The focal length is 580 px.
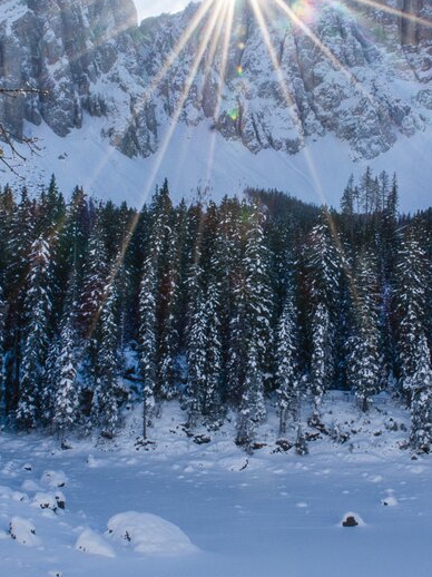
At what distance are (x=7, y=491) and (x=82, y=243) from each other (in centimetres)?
4146

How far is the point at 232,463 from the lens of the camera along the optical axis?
124ft

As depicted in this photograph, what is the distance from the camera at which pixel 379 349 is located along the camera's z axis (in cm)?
4880

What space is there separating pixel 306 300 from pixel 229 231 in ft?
28.8

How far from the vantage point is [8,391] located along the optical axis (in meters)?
50.0

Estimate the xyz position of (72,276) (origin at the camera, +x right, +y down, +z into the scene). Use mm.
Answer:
(-10707, -931, 44457)

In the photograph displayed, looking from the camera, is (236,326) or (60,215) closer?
(236,326)

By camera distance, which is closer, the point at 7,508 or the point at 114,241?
the point at 7,508

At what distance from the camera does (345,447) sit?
3973 cm

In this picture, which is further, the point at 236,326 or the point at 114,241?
the point at 114,241

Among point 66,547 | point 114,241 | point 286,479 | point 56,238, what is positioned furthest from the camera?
point 114,241

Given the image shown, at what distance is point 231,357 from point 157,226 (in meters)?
13.3

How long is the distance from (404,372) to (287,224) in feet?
106

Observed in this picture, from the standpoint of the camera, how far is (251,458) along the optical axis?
39.1 meters

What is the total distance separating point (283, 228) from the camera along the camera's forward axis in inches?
2465

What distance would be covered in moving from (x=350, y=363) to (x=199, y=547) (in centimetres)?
3055

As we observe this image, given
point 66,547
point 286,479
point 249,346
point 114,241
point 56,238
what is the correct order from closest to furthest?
point 66,547
point 286,479
point 249,346
point 56,238
point 114,241

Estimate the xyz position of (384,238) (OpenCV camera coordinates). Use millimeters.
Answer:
(19325, -5693, 64966)

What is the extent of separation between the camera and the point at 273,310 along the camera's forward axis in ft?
152

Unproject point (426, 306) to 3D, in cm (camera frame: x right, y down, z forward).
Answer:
(1779, 153, 4782)

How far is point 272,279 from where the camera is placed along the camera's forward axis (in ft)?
155

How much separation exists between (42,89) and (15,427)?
150 feet

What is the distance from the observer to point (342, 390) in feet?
167
